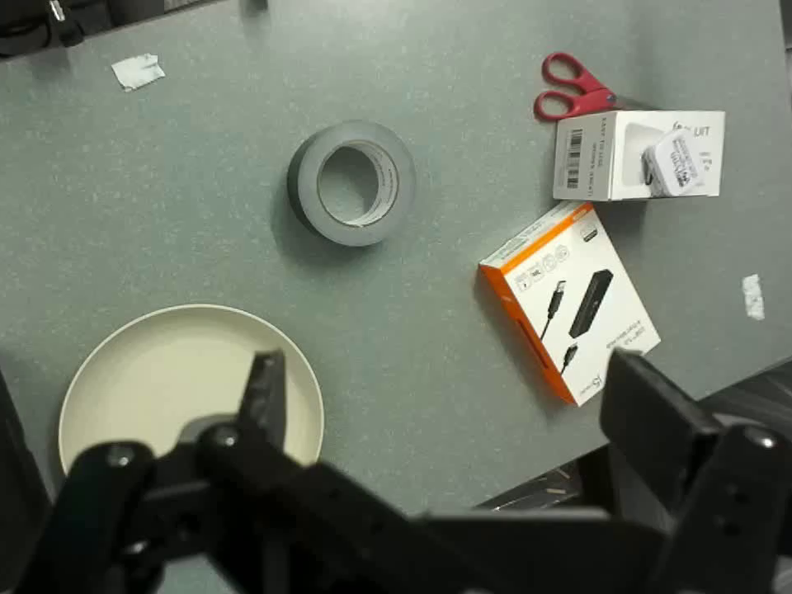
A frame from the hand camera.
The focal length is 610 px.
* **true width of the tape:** 12.0 cm
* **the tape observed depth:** 56.2 cm
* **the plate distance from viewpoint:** 60.1 cm
